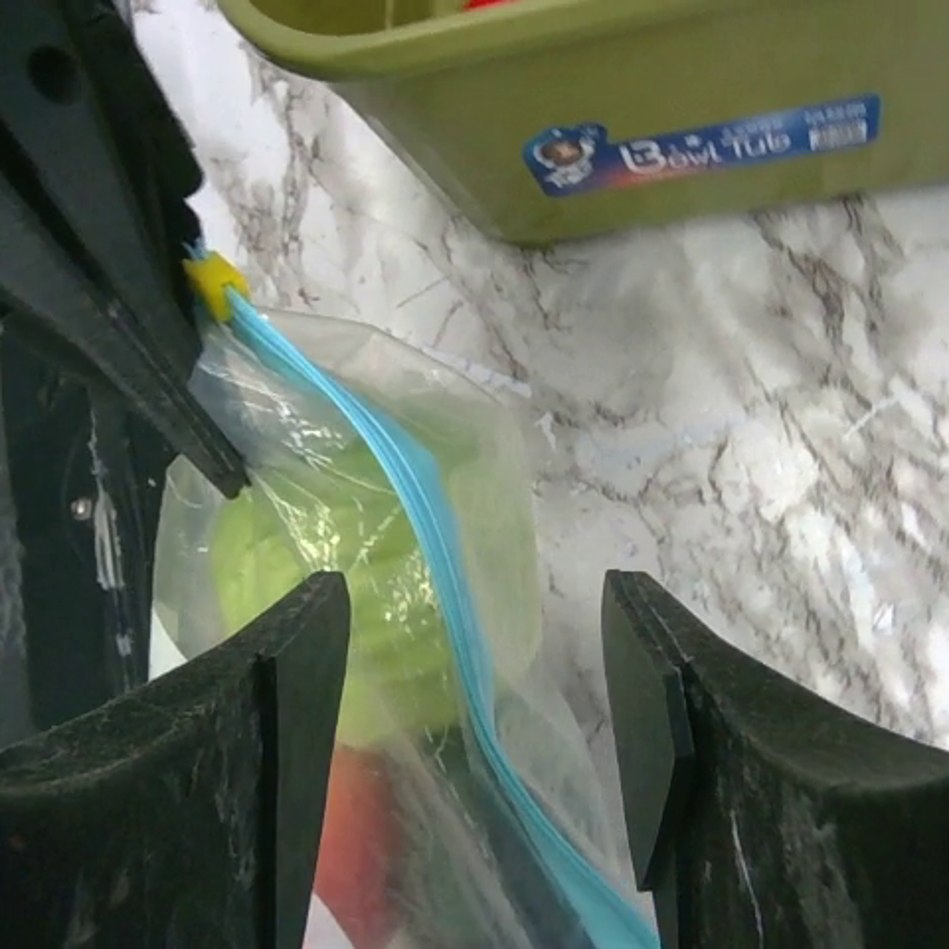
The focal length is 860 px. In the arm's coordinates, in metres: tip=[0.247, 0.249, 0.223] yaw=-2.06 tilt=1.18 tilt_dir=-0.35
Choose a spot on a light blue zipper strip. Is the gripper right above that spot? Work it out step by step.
Light blue zipper strip: at (372, 426)
Spot straight below the gripper: (666, 665)
Error right in the image ≈ -0.024 m
Error up in the image ≈ 0.034 m
Image right, in the arm's axes = (cos(yaw), sin(yaw)) = (cos(-2.06), sin(-2.06)) = (-0.470, -0.883)
Image up, in the arm's axes = (-sin(yaw), cos(yaw)) = (0.883, -0.470)
Move = error right × image right + error up × image up = -0.024 × (-0.470, -0.883) + 0.034 × (0.883, -0.470) = (0.041, 0.005) m
New position = tip + move = (0.247, 0.249) + (0.041, 0.005) = (0.288, 0.254) m
Distance to move = √(0.041² + 0.005²) = 0.041 m
Lined up (within 0.02 m)? 0.041 ≥ 0.02, so no
